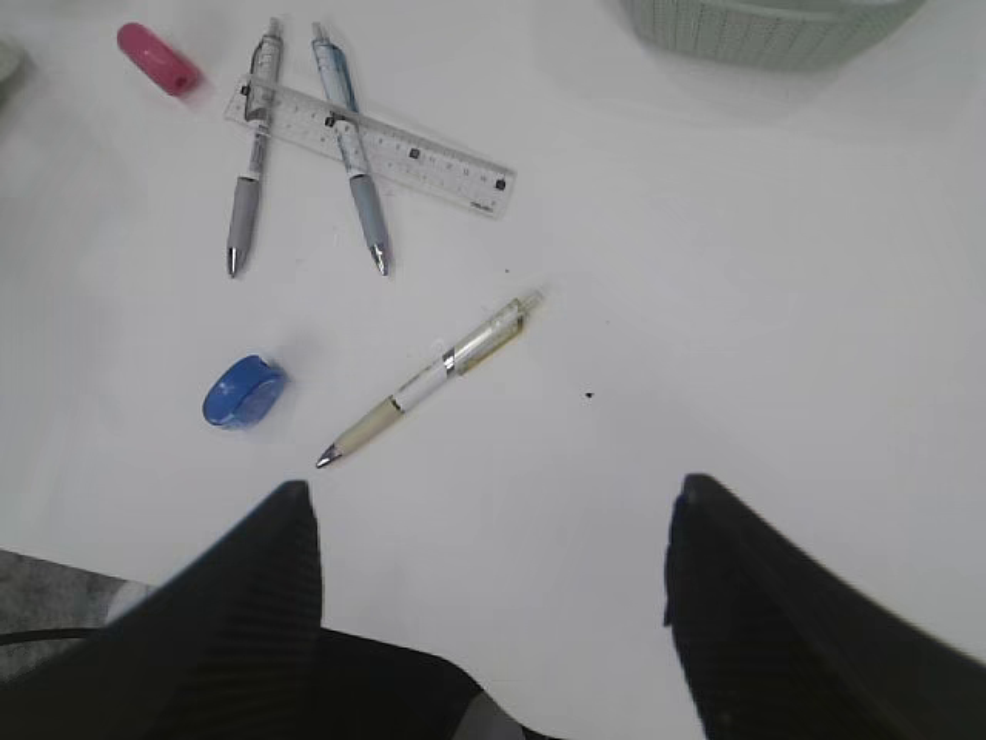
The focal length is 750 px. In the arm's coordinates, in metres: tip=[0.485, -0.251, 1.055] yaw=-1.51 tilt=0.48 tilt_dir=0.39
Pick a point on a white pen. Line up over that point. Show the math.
White pen: pixel (487, 338)
Spot straight below the gripper: (566, 399)
Error right in the picture ≈ -0.041 m
Error up in the picture ≈ 0.033 m
Picture right, in the arm's axes = (cos(yaw), sin(yaw)) = (cos(-1.51), sin(-1.51)) = (0.061, -0.998)
Picture up, in the arm's axes = (-sin(yaw), cos(yaw)) = (0.998, 0.061)
Move = error right * picture right + error up * picture up = -0.041 * (0.061, -0.998) + 0.033 * (0.998, 0.061) = (0.030, 0.043) m
Target = tip + move = (0.485, -0.251) + (0.030, 0.043) = (0.515, -0.208) m
Length of the move = sqrt(0.030^2 + 0.043^2) = 0.052 m
Lined up before moving (within 0.02 m)? 0.052 >= 0.02, so no
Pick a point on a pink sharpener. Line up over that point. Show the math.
Pink sharpener: pixel (176, 76)
Spot straight below the gripper: (566, 399)
Error right in the picture ≈ -0.214 m
Error up in the picture ≈ 0.177 m
Picture right, in the arm's axes = (cos(yaw), sin(yaw)) = (cos(-1.51), sin(-1.51)) = (0.061, -0.998)
Picture up, in the arm's axes = (-sin(yaw), cos(yaw)) = (0.998, 0.061)
Move = error right * picture right + error up * picture up = -0.214 * (0.061, -0.998) + 0.177 * (0.998, 0.061) = (0.164, 0.224) m
Target = tip + move = (0.485, -0.251) + (0.164, 0.224) = (0.649, -0.027) m
Length of the move = sqrt(0.164^2 + 0.224^2) = 0.278 m
Lined up before moving (within 0.02 m)? 0.278 >= 0.02, so no
